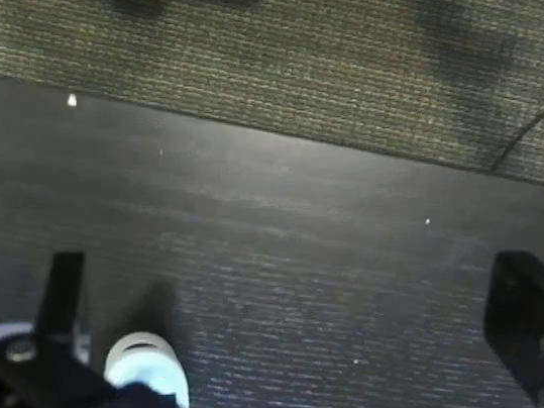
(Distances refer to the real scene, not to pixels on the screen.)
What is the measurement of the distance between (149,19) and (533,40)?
551mm

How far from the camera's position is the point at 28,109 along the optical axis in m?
0.31

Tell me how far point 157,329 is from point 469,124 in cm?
87.6

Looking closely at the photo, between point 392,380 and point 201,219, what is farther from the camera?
point 392,380

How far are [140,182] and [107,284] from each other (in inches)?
1.90

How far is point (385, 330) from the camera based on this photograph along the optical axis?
0.36 metres

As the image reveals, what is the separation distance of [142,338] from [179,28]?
0.75m

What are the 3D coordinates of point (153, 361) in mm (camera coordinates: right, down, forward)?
(-49, 65, 300)

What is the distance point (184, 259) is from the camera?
0.33m

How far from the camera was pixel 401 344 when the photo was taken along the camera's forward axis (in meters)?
0.36

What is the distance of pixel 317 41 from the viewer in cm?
105.7

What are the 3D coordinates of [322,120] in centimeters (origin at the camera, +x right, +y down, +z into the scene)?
(6.8, -11.7, 107.0)

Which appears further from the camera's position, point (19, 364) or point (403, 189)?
point (403, 189)

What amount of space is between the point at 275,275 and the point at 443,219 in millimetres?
82

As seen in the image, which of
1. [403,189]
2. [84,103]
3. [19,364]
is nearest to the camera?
[19,364]

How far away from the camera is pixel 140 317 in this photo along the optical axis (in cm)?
32.9

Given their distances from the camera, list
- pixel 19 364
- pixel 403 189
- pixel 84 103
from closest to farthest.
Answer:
1. pixel 19 364
2. pixel 84 103
3. pixel 403 189

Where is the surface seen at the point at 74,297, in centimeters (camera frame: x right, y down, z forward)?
(-3.6, 1.7, 13.0)

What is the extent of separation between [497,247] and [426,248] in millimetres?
34

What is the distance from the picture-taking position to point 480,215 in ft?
1.18

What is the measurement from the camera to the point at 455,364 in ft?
1.20

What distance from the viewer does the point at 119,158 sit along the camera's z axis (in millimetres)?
320

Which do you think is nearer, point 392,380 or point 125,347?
point 125,347
